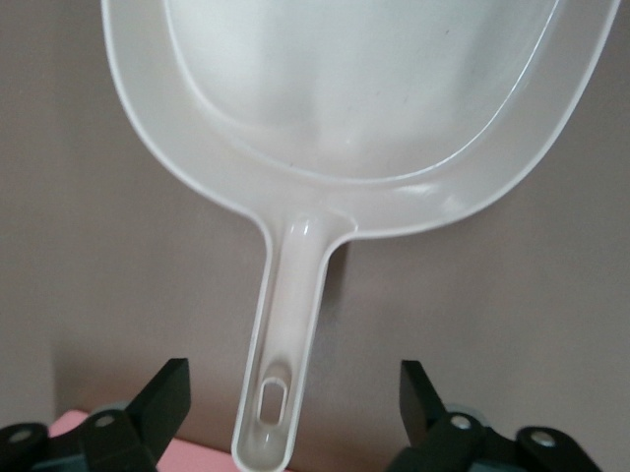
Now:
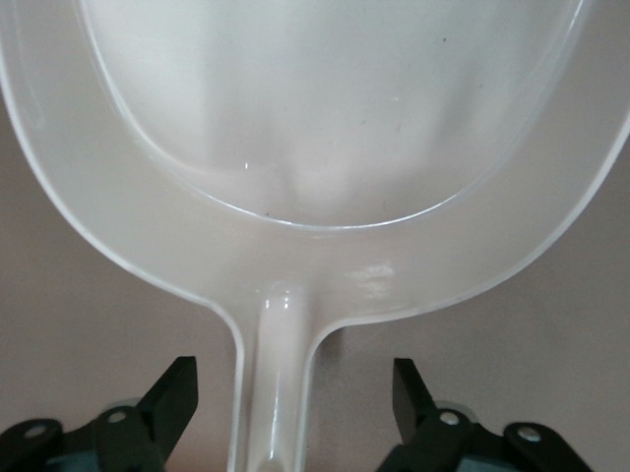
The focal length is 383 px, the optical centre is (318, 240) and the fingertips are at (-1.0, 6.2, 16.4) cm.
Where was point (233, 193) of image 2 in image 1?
[266, 145]
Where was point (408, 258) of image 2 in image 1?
[404, 201]
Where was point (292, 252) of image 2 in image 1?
[312, 194]
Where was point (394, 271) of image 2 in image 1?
[394, 211]
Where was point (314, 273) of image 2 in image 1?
[329, 207]
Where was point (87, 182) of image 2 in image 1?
[158, 114]
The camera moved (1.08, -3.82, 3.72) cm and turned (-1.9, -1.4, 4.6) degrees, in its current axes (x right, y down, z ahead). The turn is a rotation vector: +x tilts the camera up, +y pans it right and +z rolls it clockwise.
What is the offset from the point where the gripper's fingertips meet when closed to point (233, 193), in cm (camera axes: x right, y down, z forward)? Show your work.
In image 1: (266, 145)
Lens distortion: small
With the camera's turn undone = (266, 145) rotated by (1.9, 1.4, -4.6) degrees = (267, 136)
Disparity in y = 136 - 193 = -57 px
Pixels from centre = 136 - 240 = -104 px
Depth = (focal length * move down - pixels from centre * move ahead) / disparity = (383 * (-3.82) - (-104) * 3.72) / (-57) = (-1463.06 - (-386.88)) / (-57) = -1076.18 / (-57) = 18.9 cm
Right of the camera = (x - centre x) * depth / focal length = (233 - 318) * 18.9 / 383 = -4.2 cm
Down from the camera = (y - centre y) * depth / focal length = (193 - 240) * 18.9 / 383 = -2.3 cm
Offset = (right, down, depth) - fingertips = (-4.2, -2.3, 18.9) - (-1.0, 6.2, 16.4) = (-3.2, -8.5, 2.5) cm
Between the fingers? no
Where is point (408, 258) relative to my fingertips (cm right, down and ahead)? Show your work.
In image 1: (404, 201)
Lens distortion: small
With the camera's turn undone = (404, 201) rotated by (1.9, 1.4, -4.6) degrees = (410, 181)
Disparity in y = 181 - 258 = -77 px
Pixels from centre = 181 - 240 = -59 px
Depth = (focal length * move down - pixels from centre * move ahead) / disparity = (383 * (-3.82) - (-59) * 3.72) / (-77) = (-1463.06 - (-219.48)) / (-77) = -1243.58 / (-77) = 16.2 cm
Right of the camera = (x - centre x) * depth / focal length = (408 - 318) * 16.2 / 383 = 3.8 cm
Down from the camera = (y - centre y) * depth / focal length = (258 - 240) * 16.2 / 383 = 0.8 cm
Offset = (right, down, depth) - fingertips = (3.8, 0.8, 16.2) - (-1.0, 6.2, 16.4) = (4.8, -5.4, -0.2) cm
Between the fingers? no
